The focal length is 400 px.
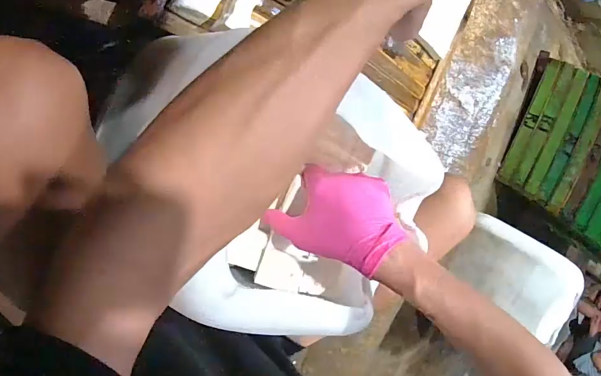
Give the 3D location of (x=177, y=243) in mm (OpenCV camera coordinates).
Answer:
(-55, 24, 168)

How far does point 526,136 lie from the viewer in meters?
1.11

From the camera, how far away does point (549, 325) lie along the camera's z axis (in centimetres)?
80.9

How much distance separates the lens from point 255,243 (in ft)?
1.42

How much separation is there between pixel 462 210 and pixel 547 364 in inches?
8.69

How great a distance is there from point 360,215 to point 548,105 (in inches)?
42.03

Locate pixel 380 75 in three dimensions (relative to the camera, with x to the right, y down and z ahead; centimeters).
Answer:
(14.2, -20.7, 68.3)

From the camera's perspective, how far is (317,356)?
92.6 centimetres

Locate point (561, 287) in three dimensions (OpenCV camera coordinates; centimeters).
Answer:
(66.9, 22.0, 82.1)

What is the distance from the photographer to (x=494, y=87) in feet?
2.95

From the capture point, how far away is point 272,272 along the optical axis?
424 mm

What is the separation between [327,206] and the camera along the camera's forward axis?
373 mm

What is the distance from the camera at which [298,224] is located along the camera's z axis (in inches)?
15.36

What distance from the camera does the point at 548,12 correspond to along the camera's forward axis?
1.05 meters
